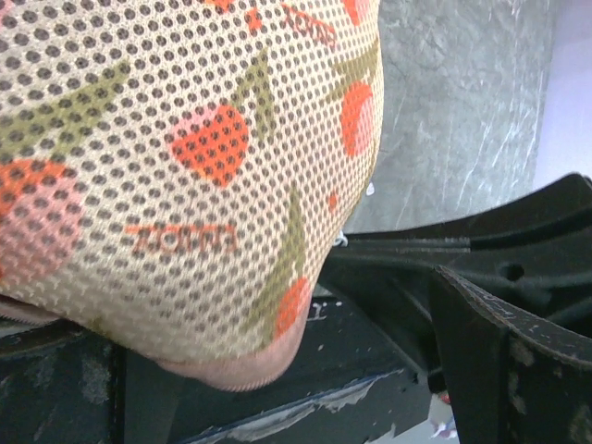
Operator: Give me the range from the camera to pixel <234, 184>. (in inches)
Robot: I'd say 3.7 inches.
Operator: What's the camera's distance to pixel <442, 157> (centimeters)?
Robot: It's about 34.6 centimeters away.
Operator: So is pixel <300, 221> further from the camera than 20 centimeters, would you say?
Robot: no
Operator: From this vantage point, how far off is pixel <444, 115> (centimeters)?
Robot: The camera is 34.1 centimeters from pixel <444, 115>.
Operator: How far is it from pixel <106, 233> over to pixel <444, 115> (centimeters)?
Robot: My estimate is 32.8 centimeters.
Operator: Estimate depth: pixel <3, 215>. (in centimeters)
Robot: That's 6.7 centimeters.
